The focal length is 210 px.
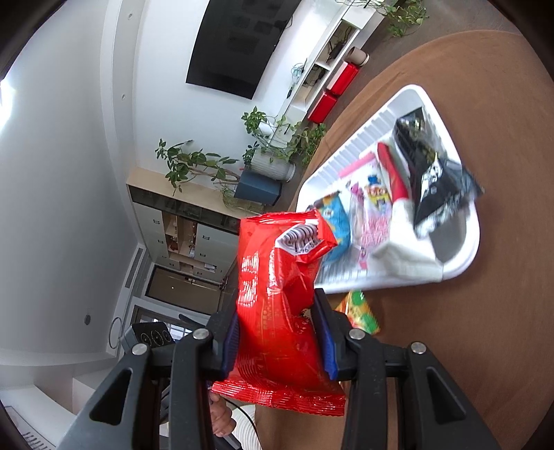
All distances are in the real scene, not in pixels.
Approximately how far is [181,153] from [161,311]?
3387 millimetres

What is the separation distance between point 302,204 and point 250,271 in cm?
27.1

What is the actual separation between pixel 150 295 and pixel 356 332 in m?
5.566

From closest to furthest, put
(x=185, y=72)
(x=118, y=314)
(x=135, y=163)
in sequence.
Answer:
(x=185, y=72) → (x=135, y=163) → (x=118, y=314)

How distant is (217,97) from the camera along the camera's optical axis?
176.3 centimetres

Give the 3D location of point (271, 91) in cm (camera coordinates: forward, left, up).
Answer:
(170.4, 7.5, 146.3)

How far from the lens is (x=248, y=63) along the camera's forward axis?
4.694ft

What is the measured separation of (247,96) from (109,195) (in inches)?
98.91

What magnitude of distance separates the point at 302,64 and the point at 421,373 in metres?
2.142

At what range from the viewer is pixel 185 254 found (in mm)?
4486

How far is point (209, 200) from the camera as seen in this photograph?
291.9 cm

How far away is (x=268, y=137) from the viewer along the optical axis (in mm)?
1993

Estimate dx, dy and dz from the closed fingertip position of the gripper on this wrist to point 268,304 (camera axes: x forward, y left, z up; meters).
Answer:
(-0.036, 0.006, 0.007)

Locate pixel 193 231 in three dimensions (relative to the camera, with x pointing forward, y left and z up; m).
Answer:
(3.687, 1.584, 0.175)

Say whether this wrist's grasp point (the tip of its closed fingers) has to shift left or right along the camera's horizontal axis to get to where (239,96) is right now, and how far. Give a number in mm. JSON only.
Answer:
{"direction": "left", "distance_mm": 401}

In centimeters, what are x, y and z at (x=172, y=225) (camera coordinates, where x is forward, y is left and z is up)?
(363.4, 201.7, 29.0)

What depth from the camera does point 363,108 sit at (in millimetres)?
273

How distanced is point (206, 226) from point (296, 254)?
11.396ft

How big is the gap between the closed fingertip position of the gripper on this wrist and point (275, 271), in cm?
3.6

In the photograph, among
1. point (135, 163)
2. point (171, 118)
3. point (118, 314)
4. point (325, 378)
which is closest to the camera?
point (325, 378)

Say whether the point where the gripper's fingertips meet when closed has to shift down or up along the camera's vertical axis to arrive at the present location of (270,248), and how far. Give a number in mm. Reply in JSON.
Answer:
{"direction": "up", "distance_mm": 32}

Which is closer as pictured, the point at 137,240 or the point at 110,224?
the point at 110,224

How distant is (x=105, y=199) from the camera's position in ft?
7.775

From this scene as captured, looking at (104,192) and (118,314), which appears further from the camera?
(118,314)

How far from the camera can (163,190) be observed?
2.693 m

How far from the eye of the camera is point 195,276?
502.3cm

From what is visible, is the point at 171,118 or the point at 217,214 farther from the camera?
the point at 217,214
